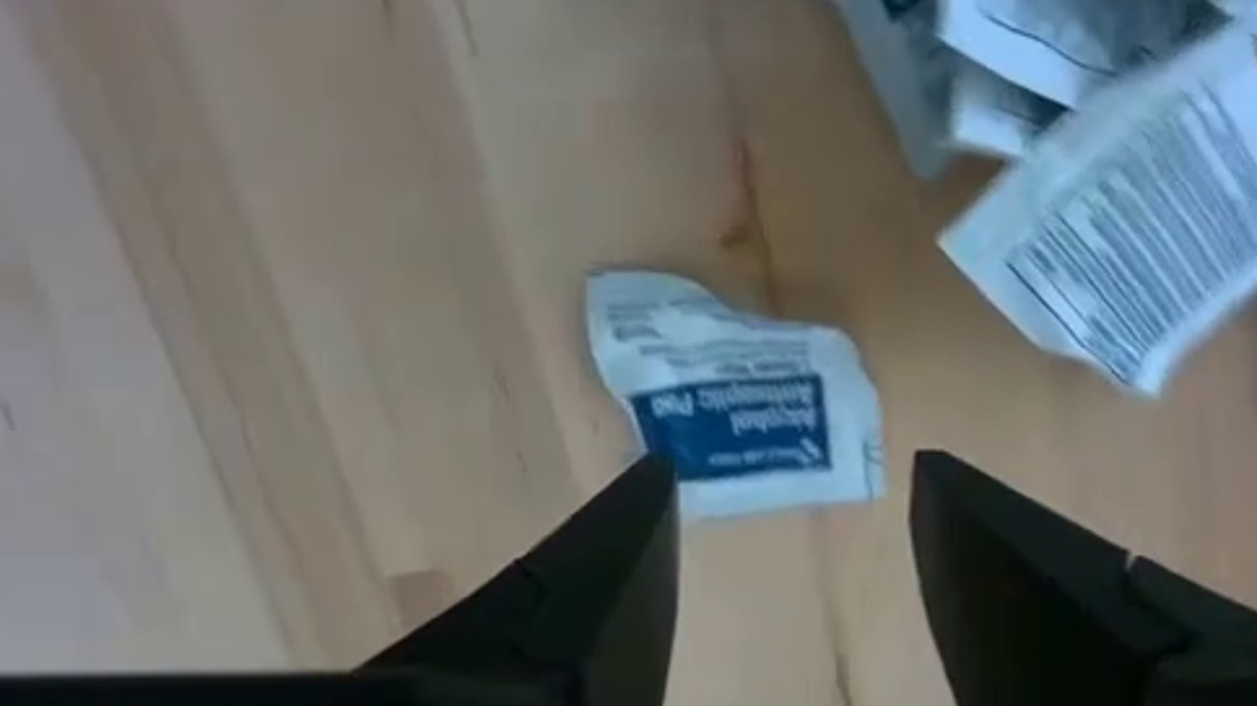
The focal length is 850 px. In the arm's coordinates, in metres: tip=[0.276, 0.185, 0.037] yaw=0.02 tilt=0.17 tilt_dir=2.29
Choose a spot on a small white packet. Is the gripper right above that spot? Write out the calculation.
Small white packet: pixel (741, 388)
Going straight down, the gripper lands at: (821, 402)
Offset right in the picture ≈ -0.014 m
Offset up in the picture ≈ 0.002 m
Picture right, in the arm's axes = (cos(yaw), sin(yaw)) = (cos(0.02), sin(0.02)) = (1.000, 0.020)
Picture up, in the arm's axes = (-sin(yaw), cos(yaw)) = (-0.020, 1.000)
Move = offset right * picture right + offset up * picture up = -0.014 * (1.000, 0.020) + 0.002 * (-0.020, 1.000) = (-0.014, 0.002) m
Target = tip + move = (0.276, 0.185) + (-0.014, 0.002) = (0.262, 0.187) m
Length of the move = sqrt((-0.014)^2 + 0.002^2) = 0.014 m
Lined up (within 0.02 m)? 0.014 < 0.02, so yes
